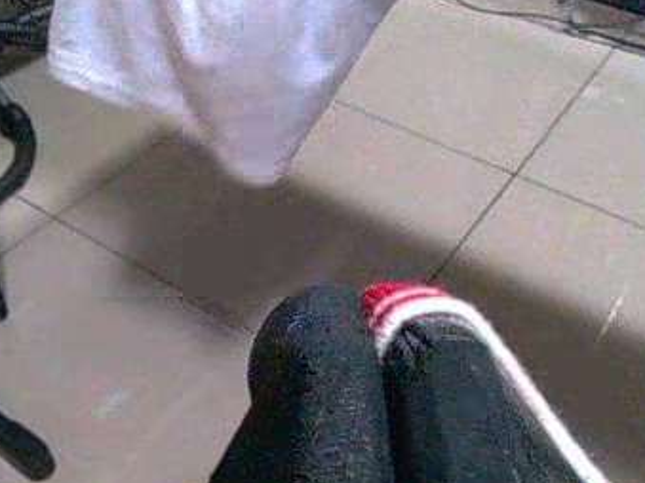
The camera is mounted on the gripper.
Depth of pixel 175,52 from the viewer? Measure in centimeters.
41.1 cm

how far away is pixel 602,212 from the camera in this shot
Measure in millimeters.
1152 mm

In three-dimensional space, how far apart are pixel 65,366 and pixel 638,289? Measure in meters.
0.751 m

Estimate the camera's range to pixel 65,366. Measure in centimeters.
89.8 cm

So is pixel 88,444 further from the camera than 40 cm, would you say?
Yes

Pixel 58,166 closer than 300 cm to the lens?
Yes

